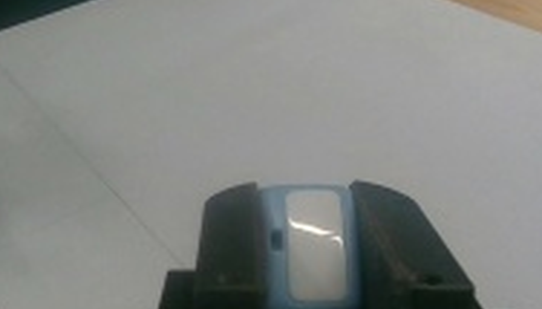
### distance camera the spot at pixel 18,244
~29.5 cm

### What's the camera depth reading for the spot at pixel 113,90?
~40.8 cm

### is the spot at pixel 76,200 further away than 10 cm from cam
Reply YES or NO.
YES

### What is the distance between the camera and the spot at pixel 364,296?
~8.8 cm

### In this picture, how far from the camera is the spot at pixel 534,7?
~50.6 cm

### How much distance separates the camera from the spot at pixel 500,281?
~25.8 cm

